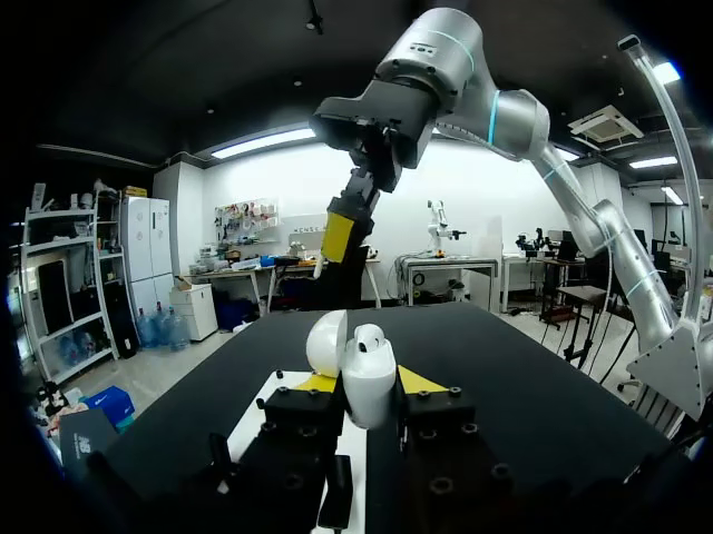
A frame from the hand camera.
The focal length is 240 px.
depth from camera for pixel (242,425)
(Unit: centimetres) Its depth is about 21.4 cm.
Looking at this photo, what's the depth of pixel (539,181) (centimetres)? About 295.1 cm.
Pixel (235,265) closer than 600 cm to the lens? yes
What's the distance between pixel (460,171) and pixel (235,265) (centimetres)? I get 333.6 cm.
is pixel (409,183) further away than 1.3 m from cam yes
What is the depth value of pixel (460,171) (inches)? It's about 117.6 in away.
